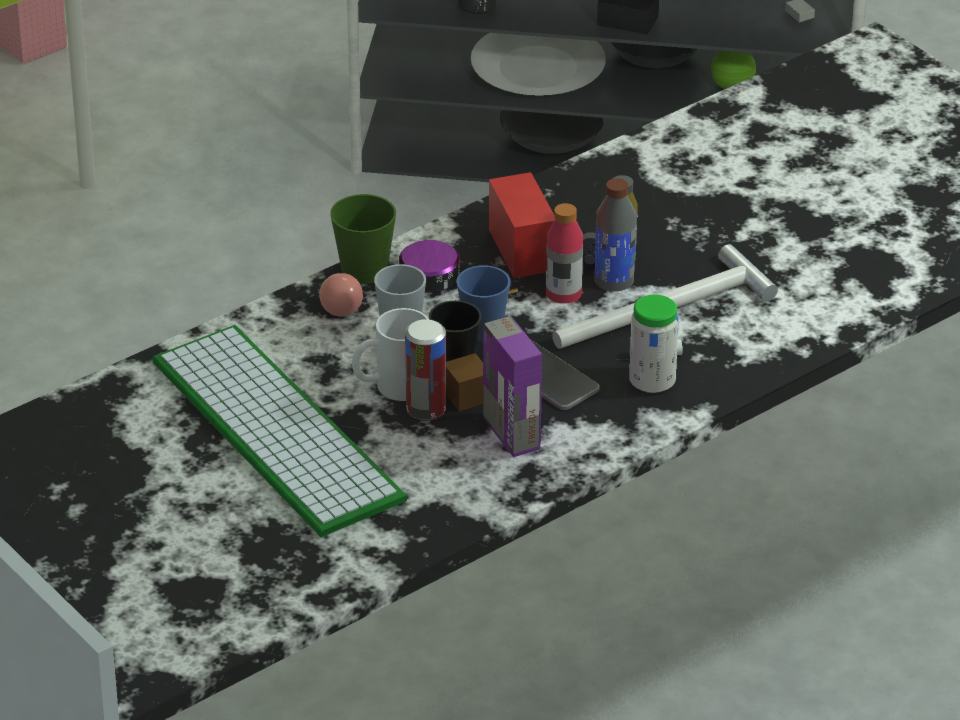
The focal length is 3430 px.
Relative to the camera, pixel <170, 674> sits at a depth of 4.2 m.
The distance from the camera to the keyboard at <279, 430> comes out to 4.5 m.
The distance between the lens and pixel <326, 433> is 4.5 m.
